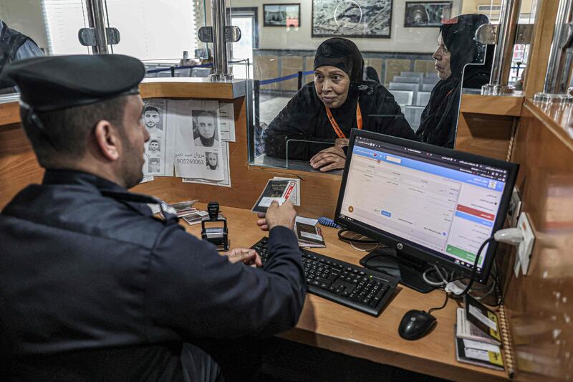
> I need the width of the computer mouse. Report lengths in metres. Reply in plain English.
0.07 meters wide.
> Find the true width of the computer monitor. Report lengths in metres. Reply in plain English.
Just about 0.42 meters.
